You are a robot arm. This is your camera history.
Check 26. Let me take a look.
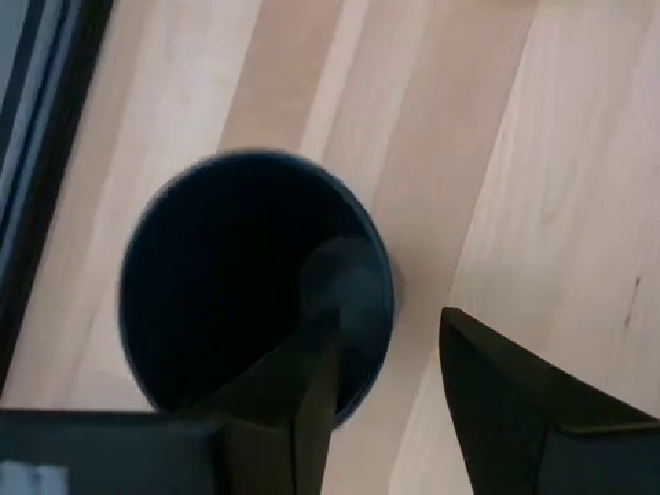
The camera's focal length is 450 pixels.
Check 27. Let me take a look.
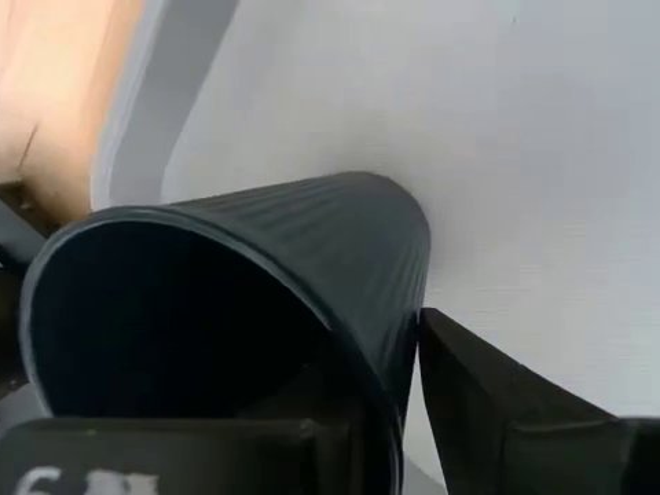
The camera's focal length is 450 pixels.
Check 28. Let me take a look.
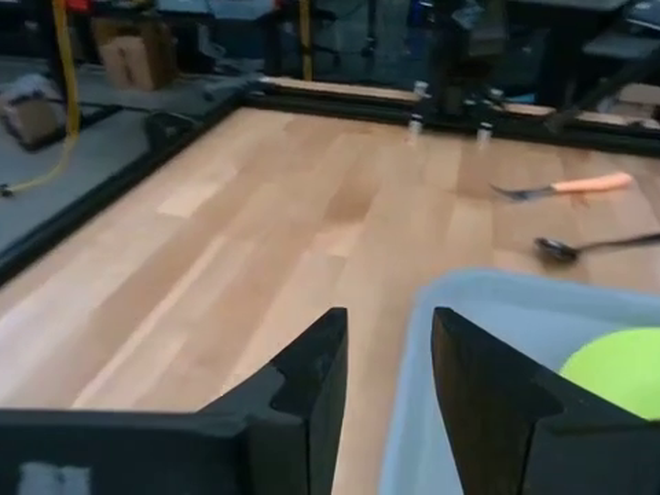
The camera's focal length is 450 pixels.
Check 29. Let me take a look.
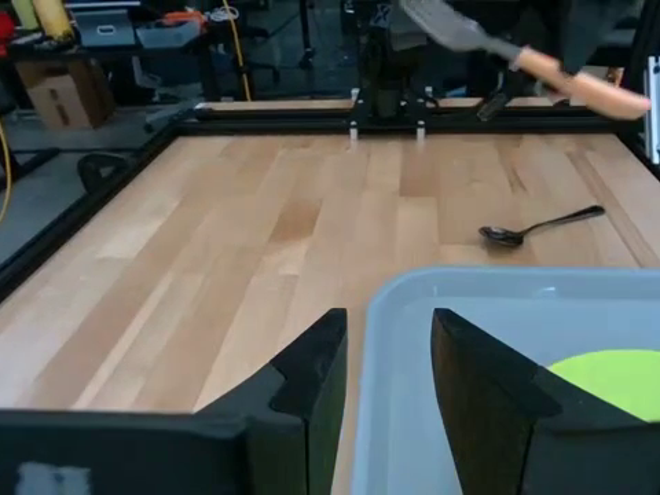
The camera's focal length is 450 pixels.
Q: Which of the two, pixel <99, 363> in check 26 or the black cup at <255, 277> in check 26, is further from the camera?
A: pixel <99, 363> in check 26
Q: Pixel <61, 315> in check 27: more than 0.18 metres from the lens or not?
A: No.
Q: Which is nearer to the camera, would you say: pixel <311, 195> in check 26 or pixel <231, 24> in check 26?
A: pixel <311, 195> in check 26
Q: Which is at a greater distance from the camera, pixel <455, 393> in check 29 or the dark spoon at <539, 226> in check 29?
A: dark spoon at <539, 226> in check 29
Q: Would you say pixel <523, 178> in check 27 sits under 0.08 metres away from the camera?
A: No.
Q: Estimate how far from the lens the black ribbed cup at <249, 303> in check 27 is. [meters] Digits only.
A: 0.140
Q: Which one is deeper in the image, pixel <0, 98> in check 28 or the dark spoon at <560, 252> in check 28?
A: pixel <0, 98> in check 28
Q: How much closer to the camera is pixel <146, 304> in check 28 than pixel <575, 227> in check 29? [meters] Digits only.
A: 0.083
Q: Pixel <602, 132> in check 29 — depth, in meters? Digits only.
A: 0.685
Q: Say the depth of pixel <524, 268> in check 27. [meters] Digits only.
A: 0.150
